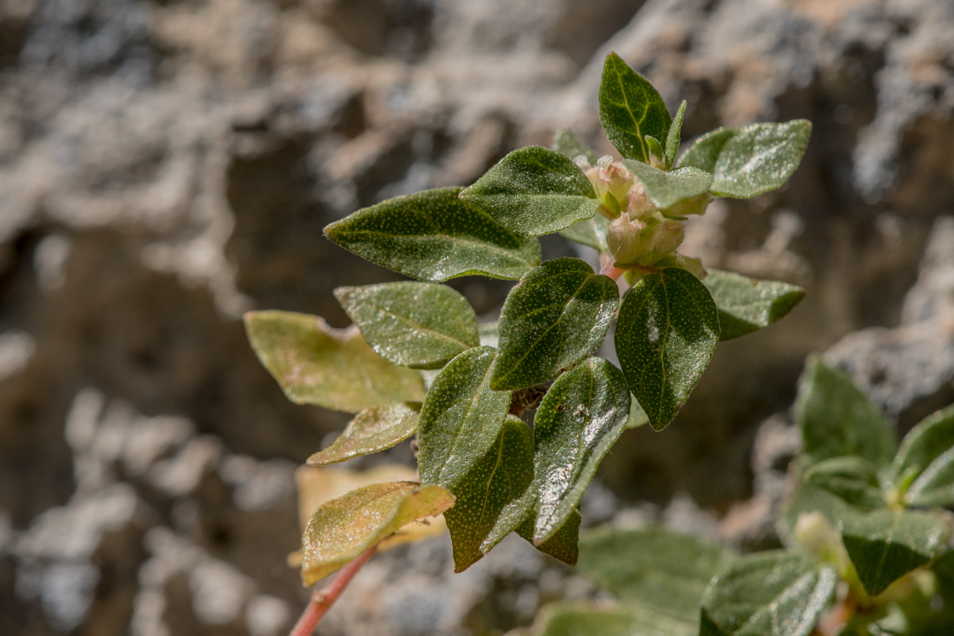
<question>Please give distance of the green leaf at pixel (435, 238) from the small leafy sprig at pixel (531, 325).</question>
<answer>0.5 inches</answer>
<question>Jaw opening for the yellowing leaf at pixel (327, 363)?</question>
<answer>0.3 inches</answer>
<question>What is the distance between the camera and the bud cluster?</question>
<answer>3.2 inches</answer>
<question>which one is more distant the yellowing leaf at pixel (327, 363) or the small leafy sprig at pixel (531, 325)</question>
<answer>The yellowing leaf</answer>
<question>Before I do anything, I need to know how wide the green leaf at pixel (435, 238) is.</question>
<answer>0.3 inches</answer>
